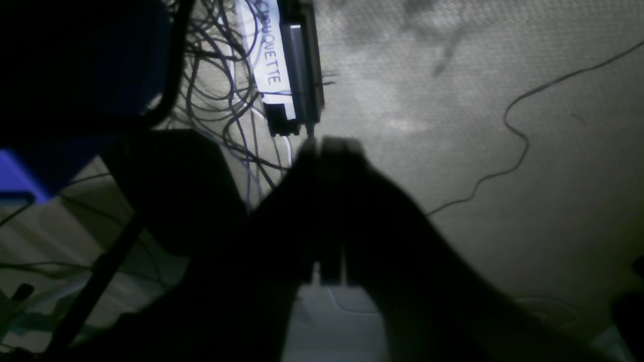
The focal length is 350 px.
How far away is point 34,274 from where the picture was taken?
117.0 centimetres

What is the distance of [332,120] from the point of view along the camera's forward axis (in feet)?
2.35

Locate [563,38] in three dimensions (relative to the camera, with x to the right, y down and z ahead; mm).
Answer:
(419, -248, 580)

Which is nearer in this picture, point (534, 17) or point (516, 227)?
point (534, 17)

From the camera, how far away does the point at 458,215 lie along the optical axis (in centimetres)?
87.0

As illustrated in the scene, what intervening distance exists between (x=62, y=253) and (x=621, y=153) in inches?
60.28

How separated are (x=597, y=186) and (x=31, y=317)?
71.65 inches

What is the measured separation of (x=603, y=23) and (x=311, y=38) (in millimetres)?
492

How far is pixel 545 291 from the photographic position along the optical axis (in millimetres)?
1036

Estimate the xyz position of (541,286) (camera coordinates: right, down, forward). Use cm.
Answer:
(67.4, 32.3, 102.4)

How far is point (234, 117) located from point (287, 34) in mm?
226

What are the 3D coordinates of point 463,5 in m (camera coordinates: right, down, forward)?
(0.234, -0.290, 0.561)

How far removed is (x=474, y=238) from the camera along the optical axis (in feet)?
3.00

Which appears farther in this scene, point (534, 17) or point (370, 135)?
point (370, 135)

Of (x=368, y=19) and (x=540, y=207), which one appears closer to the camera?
(x=368, y=19)

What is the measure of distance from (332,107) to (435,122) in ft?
0.70

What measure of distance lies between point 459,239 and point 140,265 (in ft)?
3.21

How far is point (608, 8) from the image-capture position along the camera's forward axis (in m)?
0.54

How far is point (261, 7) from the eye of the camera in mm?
539

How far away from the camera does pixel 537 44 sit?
23.28 inches

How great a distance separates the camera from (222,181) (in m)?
0.84
